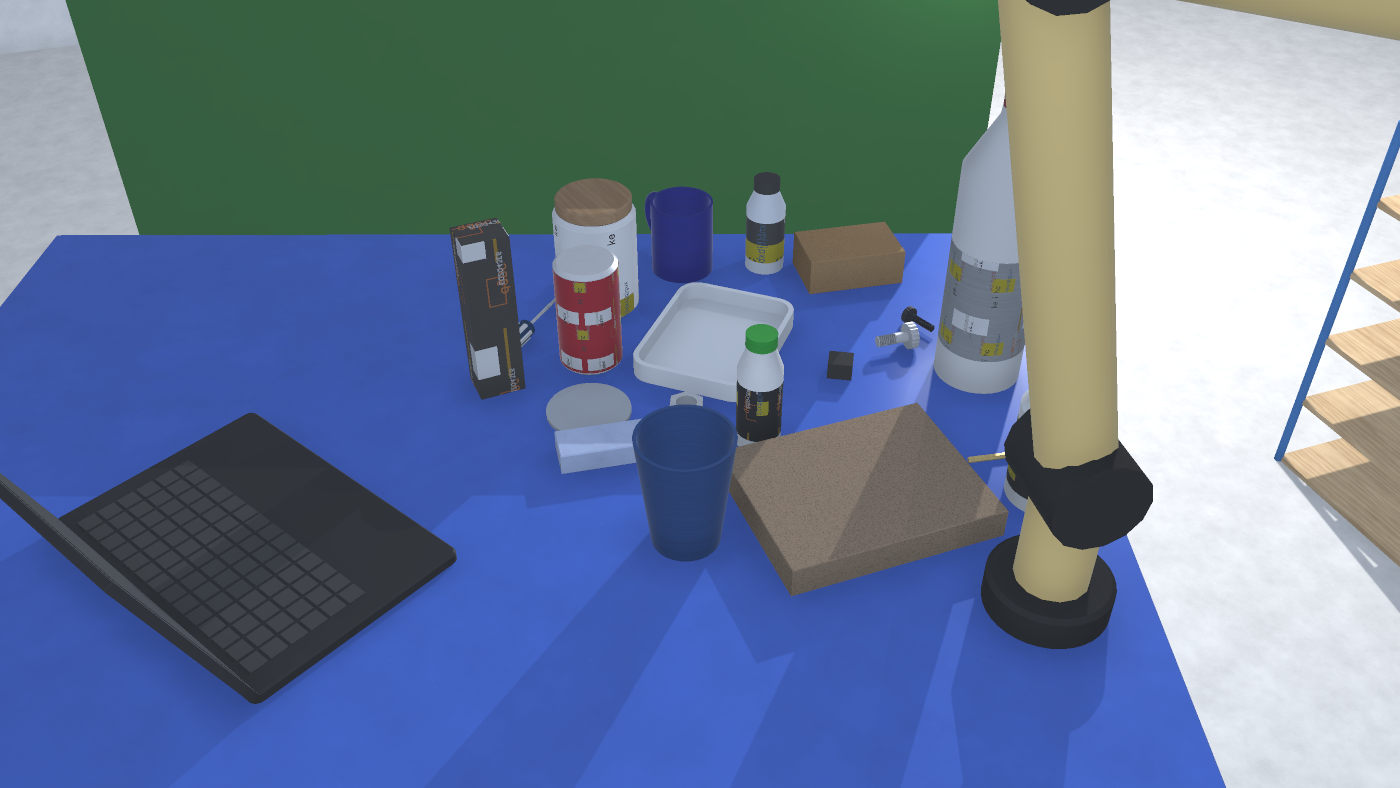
Q: Range to the box at (488, 306) in cm? Leave out the unit.
A: 120
Q: If I'm looking through this camera, how far away is the cup at (685, 493) in cm? Leave out the unit.
A: 102
Q: Point (314, 550) vs the bolt at (903, 337), which is nearer the lens?
A: point (314, 550)
Q: Which sits in front relative to the camera, point (1268, 322) or point (945, 361)?
A: point (945, 361)
Q: Which lies at a shorter distance from the camera: point (373, 144) or point (437, 355)?
A: point (437, 355)
Q: How far back from the lens is the bottle at (765, 225) in cm? Leave out the unit.
A: 141
Q: what is distance between the bottle at (765, 225) and the box at (488, 306)
(Unit: cm) Leave out the unit.
A: 36
